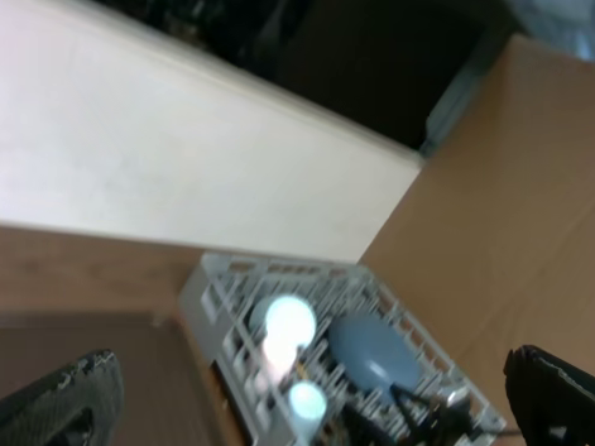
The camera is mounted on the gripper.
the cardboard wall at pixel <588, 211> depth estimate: 0.836 metres
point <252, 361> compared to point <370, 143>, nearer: point <252, 361>
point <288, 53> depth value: 0.832 metres
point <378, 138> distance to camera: 1.041 metres
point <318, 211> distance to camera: 1.063 metres
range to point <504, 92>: 1.011 metres
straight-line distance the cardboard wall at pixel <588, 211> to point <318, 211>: 0.600 metres
